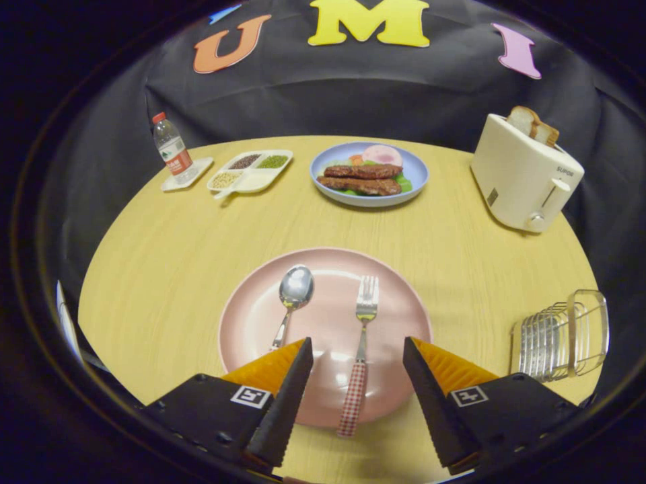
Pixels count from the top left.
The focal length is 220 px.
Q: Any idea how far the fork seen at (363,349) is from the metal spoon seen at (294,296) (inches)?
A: 3.6
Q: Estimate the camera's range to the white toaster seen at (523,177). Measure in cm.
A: 18.4
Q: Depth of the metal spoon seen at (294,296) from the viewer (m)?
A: 0.213
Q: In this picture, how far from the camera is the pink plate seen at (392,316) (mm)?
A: 193
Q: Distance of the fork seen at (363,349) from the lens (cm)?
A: 17.4
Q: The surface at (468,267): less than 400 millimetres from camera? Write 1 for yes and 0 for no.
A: 1
